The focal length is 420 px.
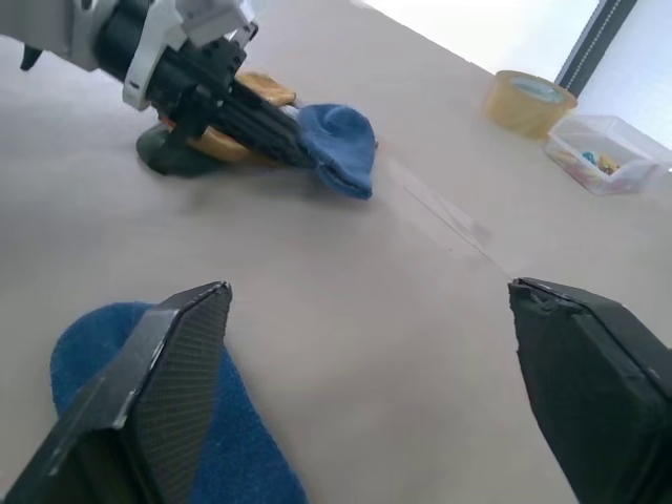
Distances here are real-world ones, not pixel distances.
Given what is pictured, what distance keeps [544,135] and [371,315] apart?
407 millimetres

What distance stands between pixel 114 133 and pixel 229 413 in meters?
0.277

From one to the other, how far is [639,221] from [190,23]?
1.520ft

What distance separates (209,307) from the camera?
88 millimetres

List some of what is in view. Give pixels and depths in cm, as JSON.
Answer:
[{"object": "dark green sock", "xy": [173, 159], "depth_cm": 31.7}]

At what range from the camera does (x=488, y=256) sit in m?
0.336

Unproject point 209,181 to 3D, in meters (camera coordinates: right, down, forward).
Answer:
(-0.096, -0.056, 0.328)

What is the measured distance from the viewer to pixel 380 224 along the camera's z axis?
0.338 meters

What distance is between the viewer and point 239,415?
18.5cm

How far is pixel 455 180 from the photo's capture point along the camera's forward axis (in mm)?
415

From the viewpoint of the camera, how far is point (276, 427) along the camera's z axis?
20.2 cm

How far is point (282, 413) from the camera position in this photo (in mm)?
207

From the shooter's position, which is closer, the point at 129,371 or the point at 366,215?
the point at 129,371

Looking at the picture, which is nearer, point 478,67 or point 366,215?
point 366,215

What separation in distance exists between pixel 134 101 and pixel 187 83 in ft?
0.121

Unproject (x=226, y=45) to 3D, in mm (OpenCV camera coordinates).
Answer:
(-70, -138, 276)

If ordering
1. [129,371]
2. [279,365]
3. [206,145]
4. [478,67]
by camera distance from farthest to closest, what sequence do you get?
[478,67], [206,145], [279,365], [129,371]

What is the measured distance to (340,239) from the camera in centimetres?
31.3
